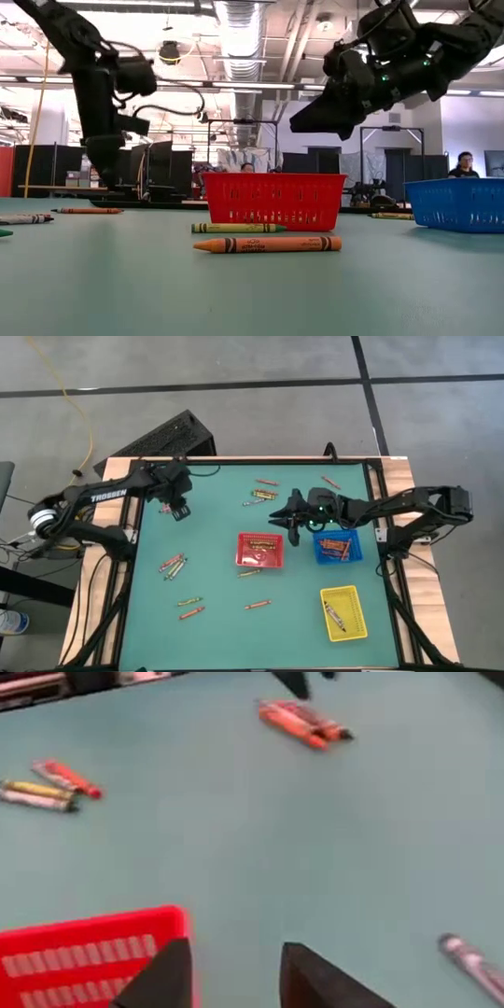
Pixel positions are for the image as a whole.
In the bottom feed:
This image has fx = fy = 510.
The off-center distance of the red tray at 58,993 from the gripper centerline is 8 centimeters to the left.
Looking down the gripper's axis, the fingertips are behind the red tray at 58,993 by 13 centimeters.
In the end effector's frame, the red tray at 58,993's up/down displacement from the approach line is 9 centimeters down.
